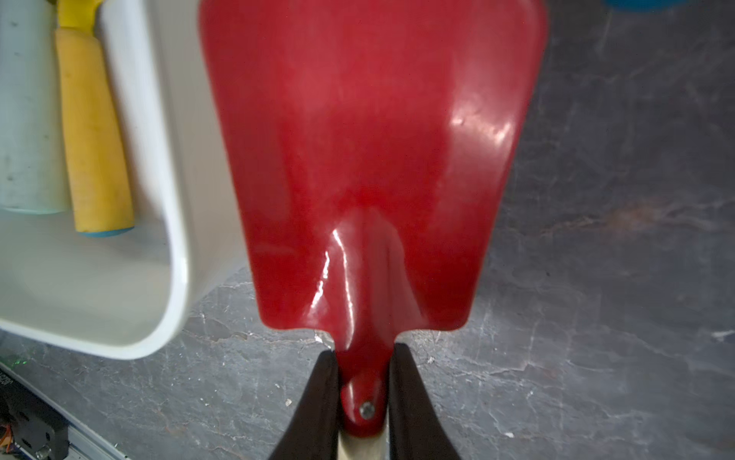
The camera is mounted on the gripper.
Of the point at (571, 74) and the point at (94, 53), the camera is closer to the point at (571, 74).
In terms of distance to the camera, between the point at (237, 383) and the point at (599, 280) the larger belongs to the point at (237, 383).
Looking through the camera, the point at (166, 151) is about 72 mm away.
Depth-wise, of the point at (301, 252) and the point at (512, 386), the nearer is the point at (301, 252).
